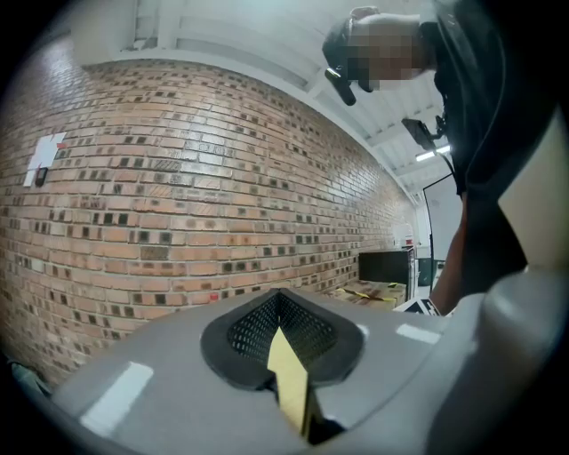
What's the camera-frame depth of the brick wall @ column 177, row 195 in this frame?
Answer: 43.9 centimetres.
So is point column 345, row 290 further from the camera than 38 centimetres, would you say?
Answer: Yep.
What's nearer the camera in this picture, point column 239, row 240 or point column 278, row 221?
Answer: Point column 239, row 240.
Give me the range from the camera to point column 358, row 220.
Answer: 114.0 centimetres.
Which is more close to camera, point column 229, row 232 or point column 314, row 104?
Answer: Point column 229, row 232.
